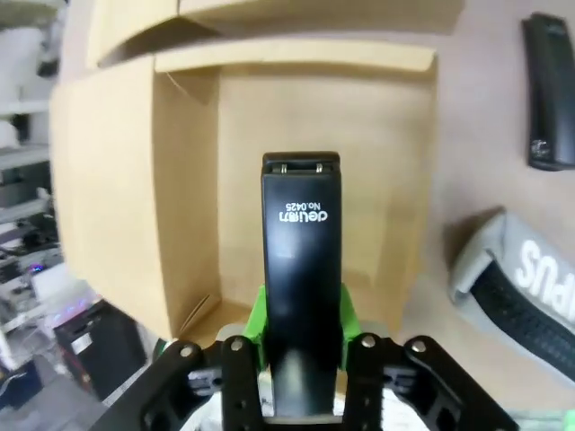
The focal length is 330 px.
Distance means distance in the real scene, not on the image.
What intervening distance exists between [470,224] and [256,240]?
0.621 ft

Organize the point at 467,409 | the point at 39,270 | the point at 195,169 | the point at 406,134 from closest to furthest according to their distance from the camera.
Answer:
the point at 467,409
the point at 406,134
the point at 195,169
the point at 39,270

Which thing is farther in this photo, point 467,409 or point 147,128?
point 147,128

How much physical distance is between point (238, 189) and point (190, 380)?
21.4cm

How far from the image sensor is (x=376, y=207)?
25.2 centimetres

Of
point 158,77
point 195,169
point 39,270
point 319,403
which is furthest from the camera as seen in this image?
point 39,270

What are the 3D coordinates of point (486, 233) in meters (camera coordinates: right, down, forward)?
(0.138, 0.009, 0.195)

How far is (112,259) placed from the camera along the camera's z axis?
10.94 inches

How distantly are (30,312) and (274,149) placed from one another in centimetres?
202.7

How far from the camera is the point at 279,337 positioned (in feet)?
0.391

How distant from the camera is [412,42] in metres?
0.209

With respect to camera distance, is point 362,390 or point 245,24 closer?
point 362,390

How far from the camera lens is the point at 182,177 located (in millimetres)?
253

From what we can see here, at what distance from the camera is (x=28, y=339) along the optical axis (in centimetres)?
152.2

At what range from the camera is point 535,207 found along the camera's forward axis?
0.676ft

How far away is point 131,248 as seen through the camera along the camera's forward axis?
0.256 m

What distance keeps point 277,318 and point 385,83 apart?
192 mm

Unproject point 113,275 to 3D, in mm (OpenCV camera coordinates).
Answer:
(-172, 53, 284)

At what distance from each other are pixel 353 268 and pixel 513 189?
0.151 metres

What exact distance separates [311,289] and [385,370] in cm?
3.9

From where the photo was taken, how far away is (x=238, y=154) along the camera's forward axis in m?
0.283

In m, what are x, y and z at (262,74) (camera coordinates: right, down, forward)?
(-0.021, -0.125, 0.255)

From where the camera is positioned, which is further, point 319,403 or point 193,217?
point 193,217
